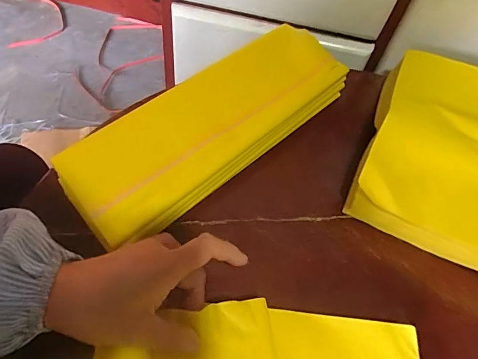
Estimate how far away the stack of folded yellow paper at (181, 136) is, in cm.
45.0
